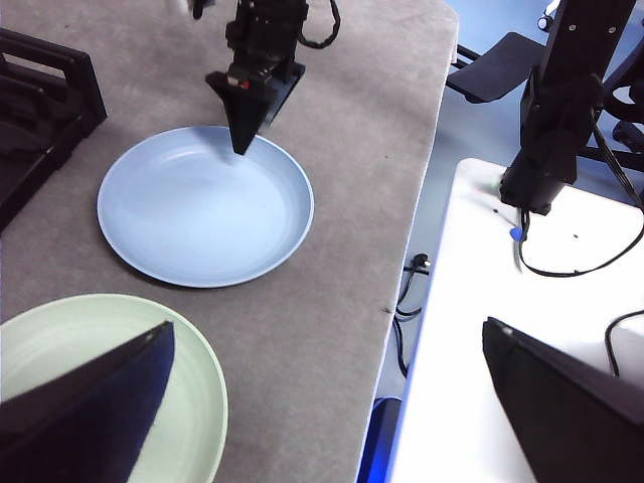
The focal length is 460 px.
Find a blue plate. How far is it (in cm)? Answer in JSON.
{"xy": [197, 213], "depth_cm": 45.6}
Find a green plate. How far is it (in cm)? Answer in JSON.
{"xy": [54, 337], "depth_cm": 35.6}
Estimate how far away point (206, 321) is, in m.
0.394
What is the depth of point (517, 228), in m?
0.505
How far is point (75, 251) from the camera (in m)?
0.415
